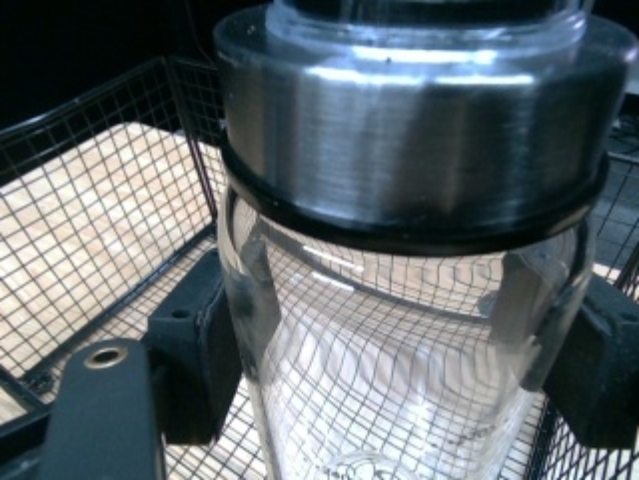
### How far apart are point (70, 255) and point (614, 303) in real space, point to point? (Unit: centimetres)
43.1

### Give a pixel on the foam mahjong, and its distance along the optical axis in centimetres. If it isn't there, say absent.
absent

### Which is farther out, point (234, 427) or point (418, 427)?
point (234, 427)

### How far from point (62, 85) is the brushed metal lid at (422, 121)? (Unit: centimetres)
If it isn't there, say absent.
121.5

